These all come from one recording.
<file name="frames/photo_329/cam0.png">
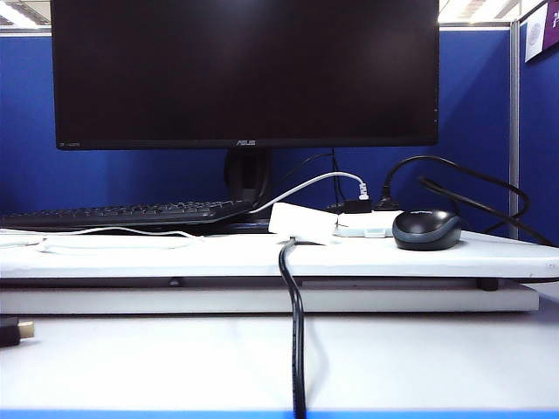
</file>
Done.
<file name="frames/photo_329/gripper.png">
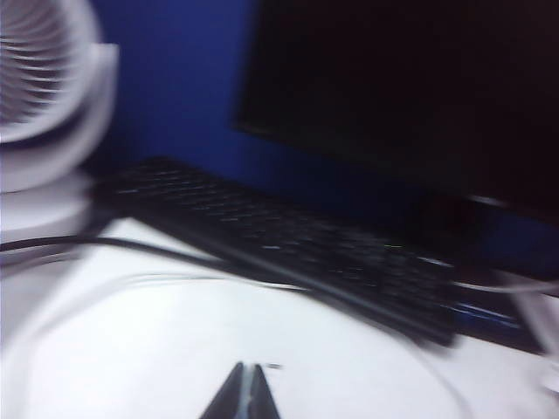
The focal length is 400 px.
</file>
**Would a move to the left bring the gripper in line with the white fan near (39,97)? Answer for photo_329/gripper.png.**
yes

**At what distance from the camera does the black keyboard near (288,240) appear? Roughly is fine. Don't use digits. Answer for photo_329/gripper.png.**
four hundred sixty-seven millimetres

